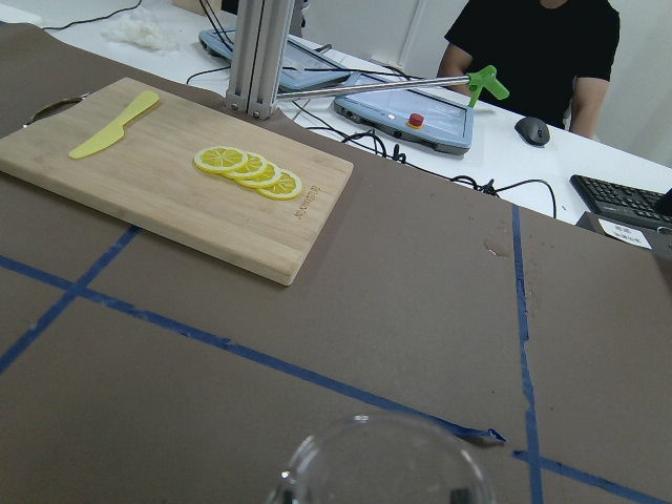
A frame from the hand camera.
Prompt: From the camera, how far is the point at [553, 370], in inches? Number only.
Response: 18.4

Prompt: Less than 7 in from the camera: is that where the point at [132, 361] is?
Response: No

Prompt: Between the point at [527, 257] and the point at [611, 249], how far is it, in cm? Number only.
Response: 15.9

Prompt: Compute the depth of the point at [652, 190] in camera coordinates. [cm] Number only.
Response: 112.2

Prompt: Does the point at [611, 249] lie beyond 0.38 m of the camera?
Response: Yes

